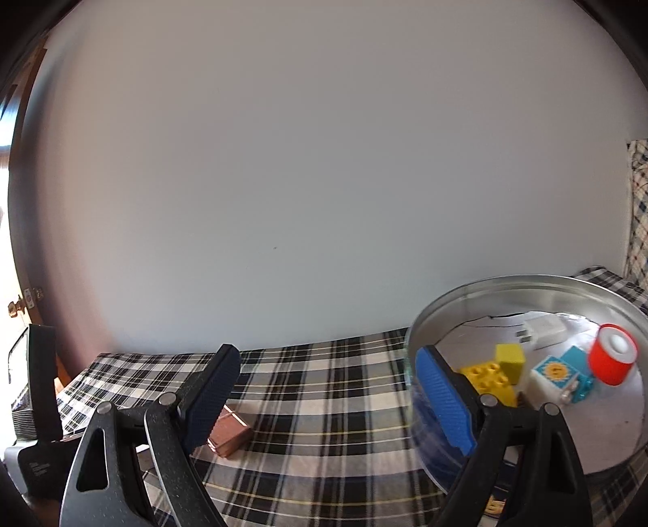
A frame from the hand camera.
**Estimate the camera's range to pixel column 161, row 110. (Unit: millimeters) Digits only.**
268

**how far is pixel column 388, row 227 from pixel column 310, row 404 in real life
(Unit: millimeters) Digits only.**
227

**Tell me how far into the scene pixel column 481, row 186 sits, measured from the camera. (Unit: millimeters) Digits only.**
276

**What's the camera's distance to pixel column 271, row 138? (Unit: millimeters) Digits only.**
281

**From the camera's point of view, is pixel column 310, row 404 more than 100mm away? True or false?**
true

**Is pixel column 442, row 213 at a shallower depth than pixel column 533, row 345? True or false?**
false

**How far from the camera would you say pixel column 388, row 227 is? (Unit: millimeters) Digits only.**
305

